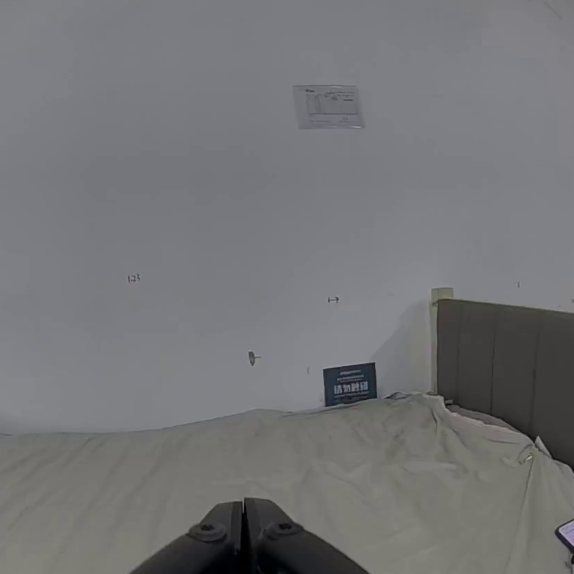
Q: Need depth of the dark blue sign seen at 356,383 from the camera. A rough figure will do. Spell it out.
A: One hundred twenty-five centimetres.
